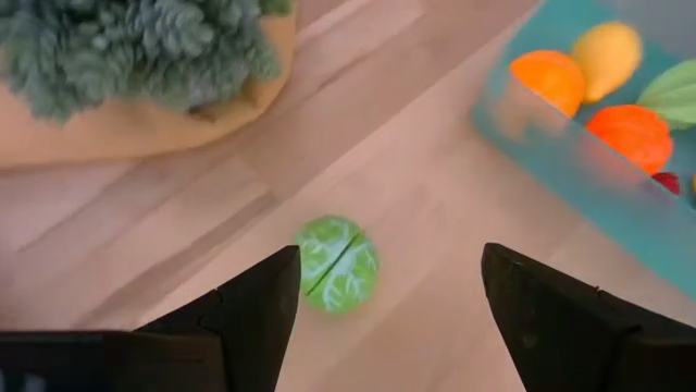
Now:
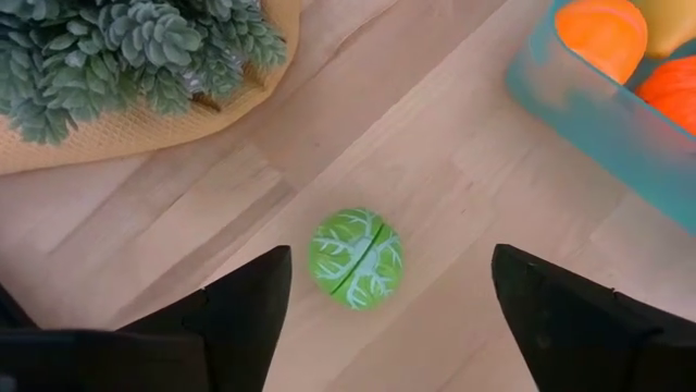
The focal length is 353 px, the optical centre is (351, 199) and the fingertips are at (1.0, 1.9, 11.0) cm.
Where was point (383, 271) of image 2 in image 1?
[358, 273]
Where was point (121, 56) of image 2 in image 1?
[139, 45]
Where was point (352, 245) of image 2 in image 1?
[330, 245]
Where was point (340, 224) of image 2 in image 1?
[320, 227]
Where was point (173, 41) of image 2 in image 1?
[190, 31]
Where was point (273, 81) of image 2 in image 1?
[265, 101]
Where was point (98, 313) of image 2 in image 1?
[60, 315]
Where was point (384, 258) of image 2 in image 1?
[359, 260]
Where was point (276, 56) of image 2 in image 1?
[273, 67]
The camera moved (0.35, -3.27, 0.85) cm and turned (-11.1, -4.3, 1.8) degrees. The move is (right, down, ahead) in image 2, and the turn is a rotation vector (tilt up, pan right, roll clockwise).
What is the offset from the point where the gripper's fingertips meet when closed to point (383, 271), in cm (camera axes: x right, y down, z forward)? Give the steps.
Same point in image 1: (358, 273)
Lens distortion: small
Corrected for the turn = (358, 273) rotated by (11.1, 4.3, -1.8) degrees = (385, 203)
Parallax in y = 203 - 271 = -68 px
Pixels from centre = 203 - 199 = 4 px
Depth = (focal length × move down - pixels from centre × move ahead) / parallax = (353 × (-3.27) - 4 × 0.85) / (-68) = (-1154.31 - 3.4) / (-68) = -1157.71 / (-68) = 17.0 cm
Right of the camera = (x - centre x) × depth / focal length = (383 - 351) × 17.0 / 353 = 1.5 cm
Down from the camera = (y - centre y) × depth / focal length = (271 - 199) × 17.0 / 353 = 3.5 cm
Offset = (right, down, depth) - fingertips = (1.5, 3.5, 17.0) - (1.0, 1.9, 11.0) = (0.5, 1.6, 6.0) cm
Is that point where the fingertips would close? no
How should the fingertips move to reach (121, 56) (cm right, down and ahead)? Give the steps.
Same point in image 1: (139, 45)
Lens distortion: small
Corrected for the turn = (139, 45) rotated by (11.1, 4.3, -1.8) degrees = (147, -29)
Parallax in y = -29 - 56 = -85 px
Pixels from centre = -29 - 199 = -228 px
Depth = (focal length × move down - pixels from centre × move ahead) / parallax = (353 × (-3.27) - (-228) × 0.85) / (-85) = (-1154.31 - (-193.8)) / (-85) = -960.51 / (-85) = 11.3 cm
Right of the camera = (x - centre x) × depth / focal length = (121 - 351) × 11.3 / 353 = -7.4 cm
Down from the camera = (y - centre y) × depth / focal length = (56 - 199) × 11.3 / 353 = -4.6 cm
Offset = (right, down, depth) - fingertips = (-7.4, -4.6, 11.3) - (1.0, 1.9, 11.0) = (-8.4, -6.5, 0.3) cm
Is that point where the fingertips would close? no
